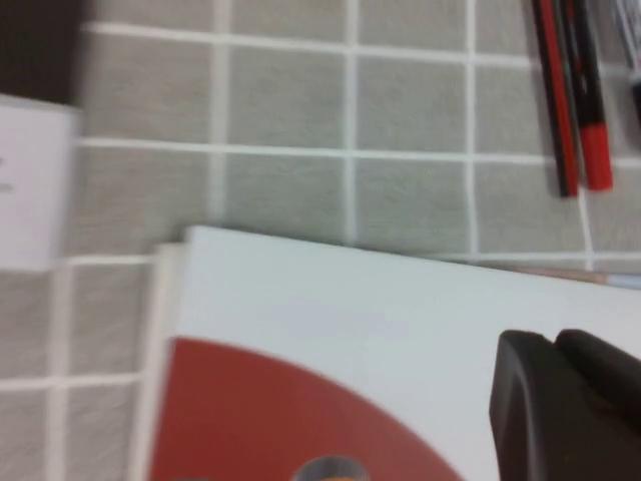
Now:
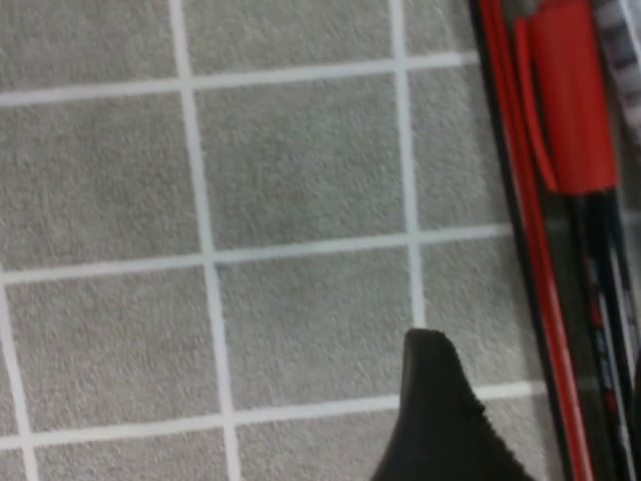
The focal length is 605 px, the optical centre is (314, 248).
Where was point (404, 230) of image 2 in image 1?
out of view
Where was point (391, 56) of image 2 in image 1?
out of view
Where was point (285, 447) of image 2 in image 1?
[375, 78]
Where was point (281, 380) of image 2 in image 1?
[376, 32]
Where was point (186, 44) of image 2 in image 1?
out of view
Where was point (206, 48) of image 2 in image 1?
out of view
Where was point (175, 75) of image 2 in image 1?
out of view
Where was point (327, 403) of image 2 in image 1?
[403, 52]
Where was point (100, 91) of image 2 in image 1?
out of view
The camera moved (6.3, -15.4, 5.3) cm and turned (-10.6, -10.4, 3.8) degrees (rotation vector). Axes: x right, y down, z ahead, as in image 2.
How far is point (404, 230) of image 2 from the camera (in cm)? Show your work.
Same point in image 1: out of view, so can't triangulate
Estimated depth ≈ 14.4 cm
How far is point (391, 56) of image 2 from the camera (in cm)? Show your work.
Same point in image 1: out of view, so can't triangulate
Estimated depth ≈ 13.9 cm
